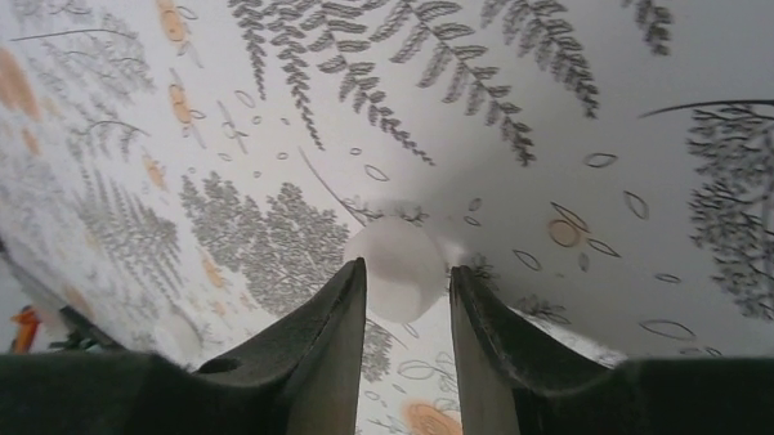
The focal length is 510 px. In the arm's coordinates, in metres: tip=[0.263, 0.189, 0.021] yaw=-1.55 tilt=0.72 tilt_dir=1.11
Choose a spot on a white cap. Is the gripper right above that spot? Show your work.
White cap: pixel (397, 267)
Where the gripper would land: (415, 268)
Gap right in the image ~ -0.006 m
Gap up in the image ~ -0.002 m
Image right, in the arm's axes = (cos(yaw), sin(yaw)) = (cos(-1.55), sin(-1.55)) = (0.021, -1.000)
Image up, in the arm's axes = (-sin(yaw), cos(yaw)) = (1.000, 0.021)
Move = gap right * image right + gap up * image up = -0.006 * (0.021, -1.000) + (-0.002) * (1.000, 0.021) = (-0.002, 0.006) m
Target = tip + move = (0.263, 0.189) + (-0.002, 0.006) = (0.261, 0.195) m
Distance to move = sqrt((-0.002)**2 + 0.006**2) = 0.006 m
Lined up (within 0.02 m)? 0.006 < 0.02, so yes
